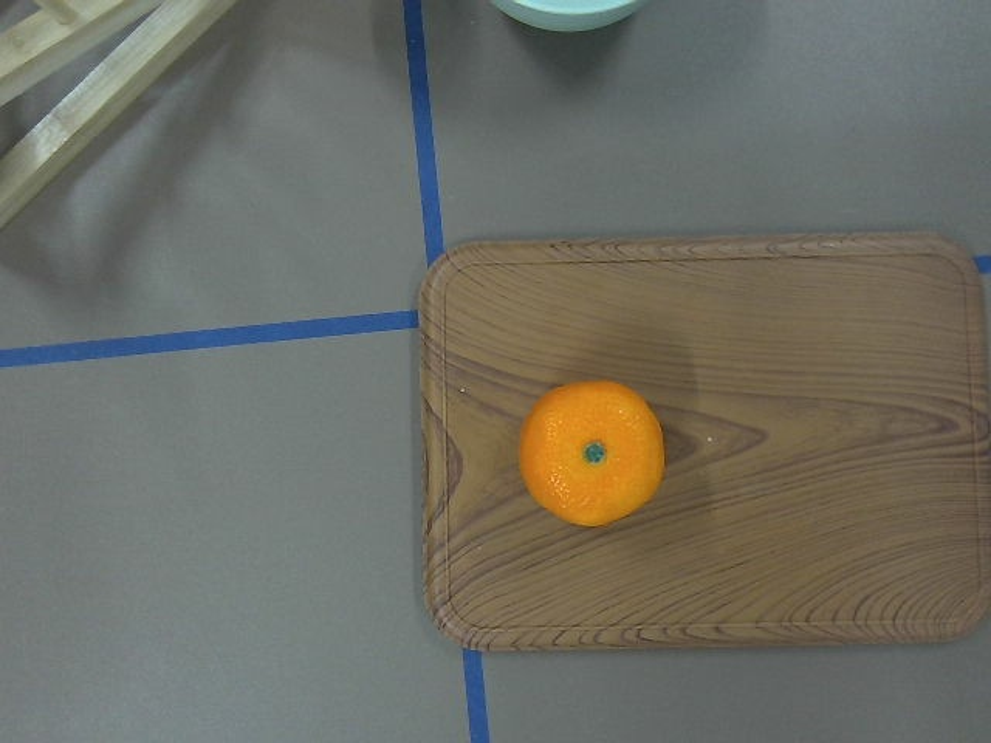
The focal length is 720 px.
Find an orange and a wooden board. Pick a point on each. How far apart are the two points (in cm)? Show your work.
Orange: pixel (590, 437), depth ~ 33.0 cm
Wooden board: pixel (810, 372), depth ~ 38.5 cm
Difference in the image plane ~ 12.8 cm
Depth difference = 38.5 - 33.0 = 5.5 cm
Straight-line distance = sqrt(difference in the image plane**2 + depth difference**2) = sqrt(12.8**2 + 5.5**2) = 13.9 cm
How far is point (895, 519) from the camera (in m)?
0.381
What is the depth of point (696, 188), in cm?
39.9
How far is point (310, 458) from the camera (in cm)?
39.4
